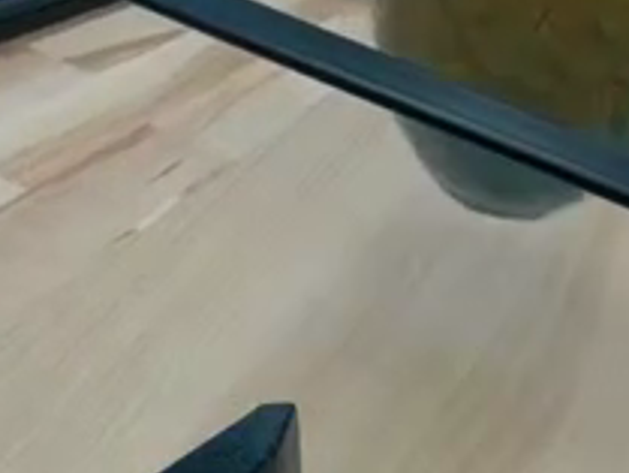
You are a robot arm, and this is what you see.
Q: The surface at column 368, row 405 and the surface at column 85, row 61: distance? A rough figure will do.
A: 27 centimeters
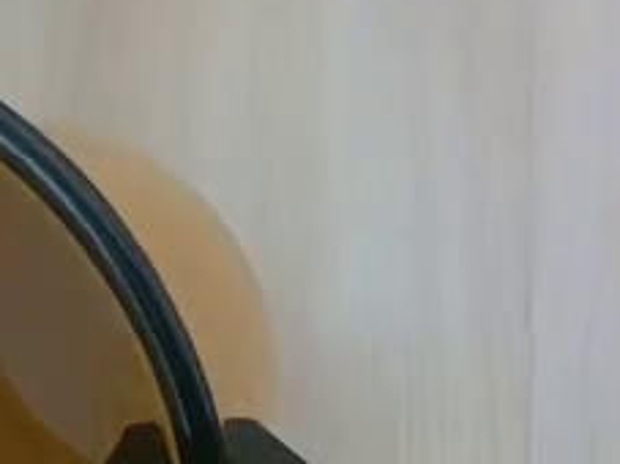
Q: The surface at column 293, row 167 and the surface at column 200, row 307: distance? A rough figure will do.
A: 6 centimeters
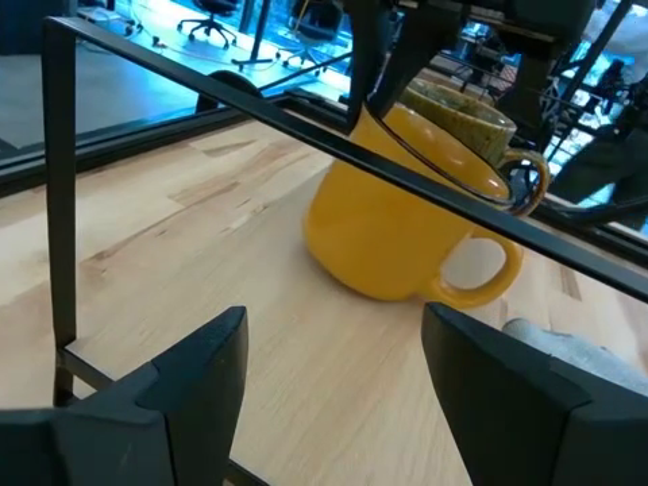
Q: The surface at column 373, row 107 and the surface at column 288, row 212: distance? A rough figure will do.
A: 19 centimeters
